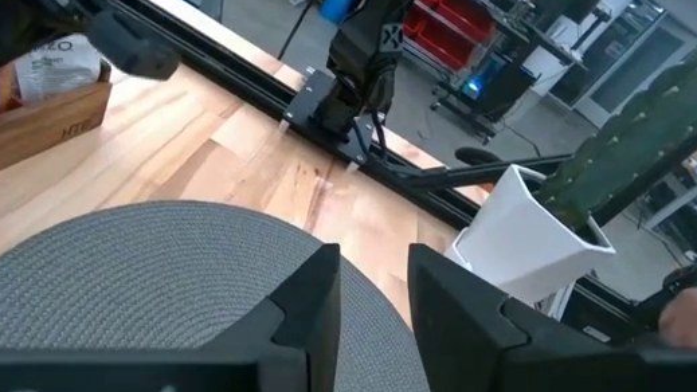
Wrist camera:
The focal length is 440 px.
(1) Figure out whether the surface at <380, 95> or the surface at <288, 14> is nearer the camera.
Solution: The surface at <380, 95>
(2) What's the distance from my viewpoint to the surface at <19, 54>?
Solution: About 270 millimetres
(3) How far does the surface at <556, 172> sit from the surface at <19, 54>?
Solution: About 511 millimetres
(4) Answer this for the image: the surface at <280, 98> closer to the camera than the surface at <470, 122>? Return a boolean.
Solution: True
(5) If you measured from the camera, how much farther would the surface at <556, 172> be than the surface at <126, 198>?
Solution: About 142 millimetres
